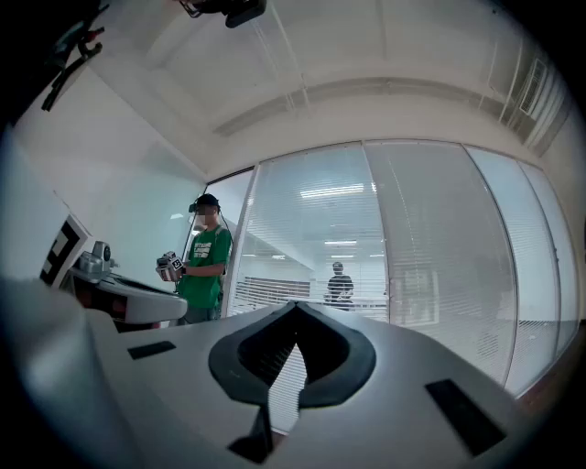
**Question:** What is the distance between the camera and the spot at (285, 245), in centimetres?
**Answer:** 94.3 centimetres

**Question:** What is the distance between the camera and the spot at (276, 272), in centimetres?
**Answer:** 89.2 centimetres

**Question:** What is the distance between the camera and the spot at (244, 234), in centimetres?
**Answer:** 110.9 centimetres

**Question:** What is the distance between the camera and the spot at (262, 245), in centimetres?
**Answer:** 100.6 centimetres

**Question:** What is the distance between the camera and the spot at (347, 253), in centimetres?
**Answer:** 78.1 centimetres

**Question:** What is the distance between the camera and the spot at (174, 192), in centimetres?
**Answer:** 134.7 centimetres

